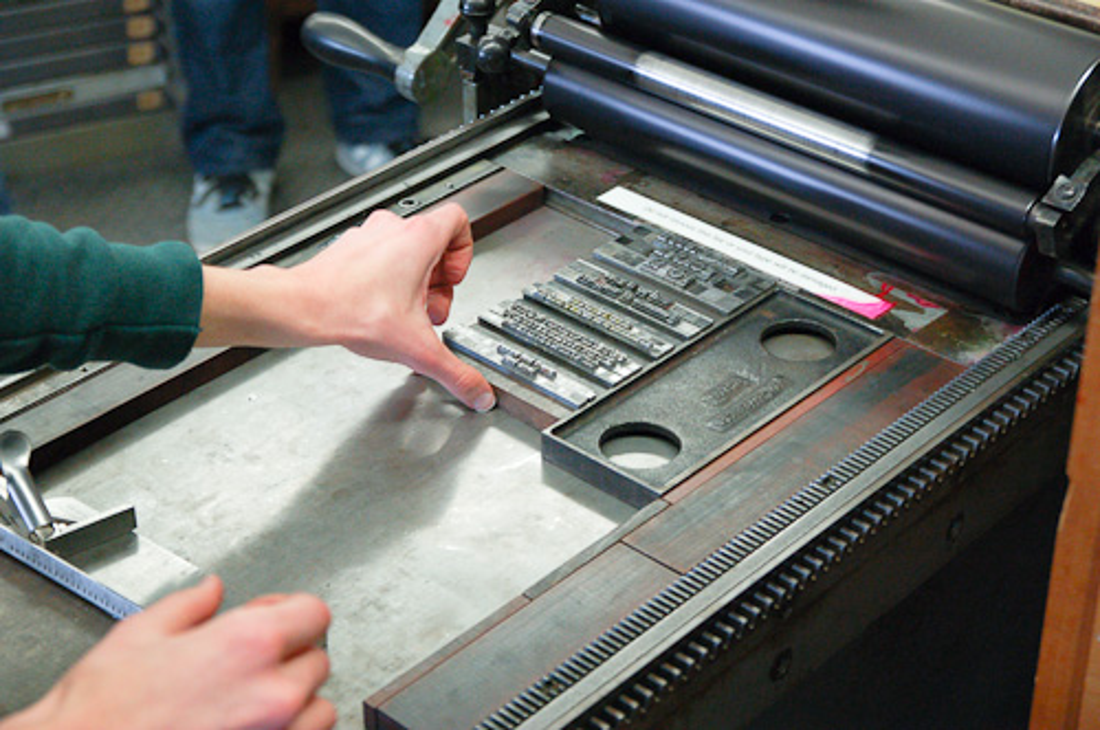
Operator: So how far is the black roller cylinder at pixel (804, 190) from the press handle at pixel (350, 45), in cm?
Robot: ~43.1 cm
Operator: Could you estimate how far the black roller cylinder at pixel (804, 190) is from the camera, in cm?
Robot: ~182.3 cm
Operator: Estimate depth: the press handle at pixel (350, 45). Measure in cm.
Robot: ~200.8 cm
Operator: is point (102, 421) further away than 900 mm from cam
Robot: yes
